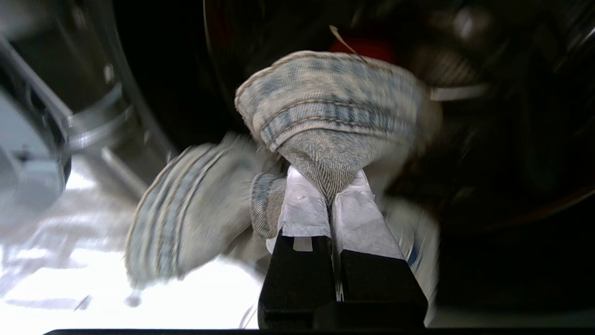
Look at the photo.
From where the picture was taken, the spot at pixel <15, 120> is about 0.253 m away.
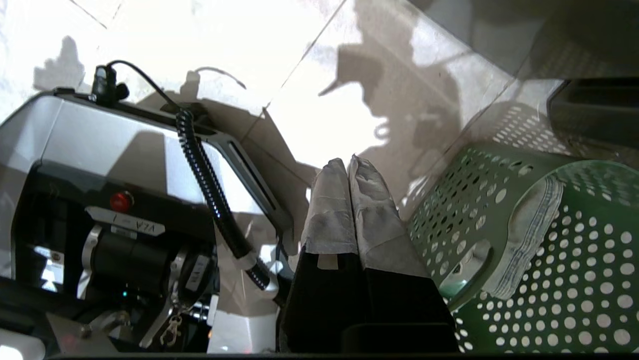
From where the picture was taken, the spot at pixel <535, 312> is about 0.559 m away.
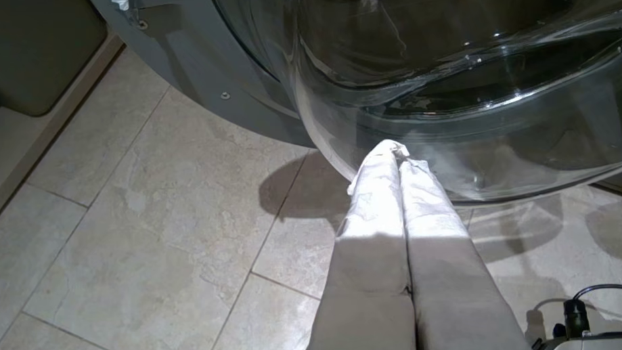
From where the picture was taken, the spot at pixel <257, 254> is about 0.780 m away.
